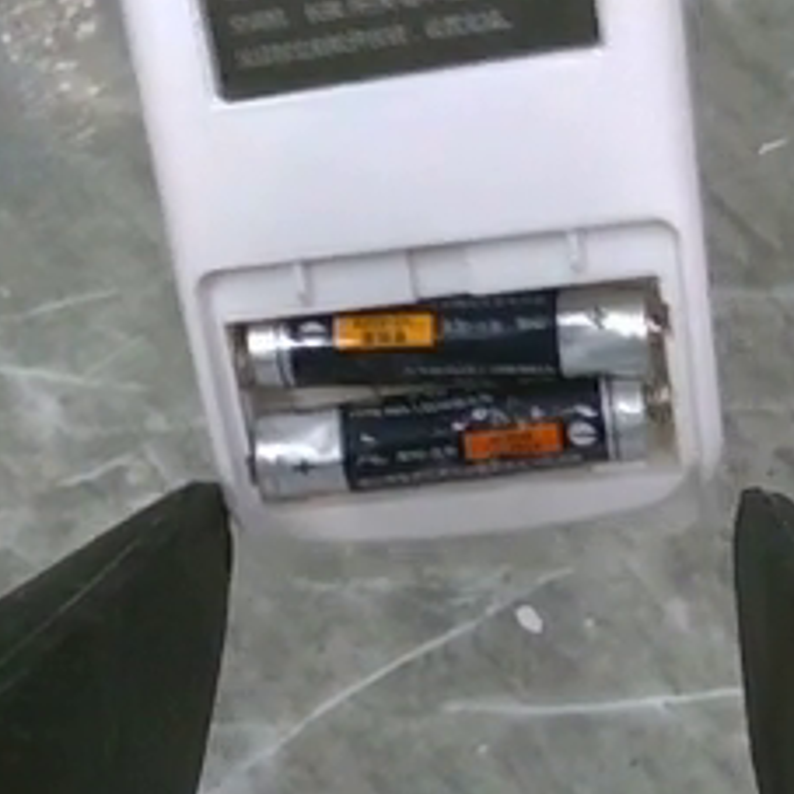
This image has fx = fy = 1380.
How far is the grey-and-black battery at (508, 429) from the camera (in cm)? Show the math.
Physical size: about 4.2 cm
Edges: (255, 459), (661, 412)
Size in pixels = sqrt((661 - 255)^2 + (459 - 412)^2) = 409 px
Depth = focal length * physical size / size in pixels = 1380 * 4.2 / 409 = 14.2 cm
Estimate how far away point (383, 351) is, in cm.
13.9
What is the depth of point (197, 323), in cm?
14.0
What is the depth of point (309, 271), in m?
0.137
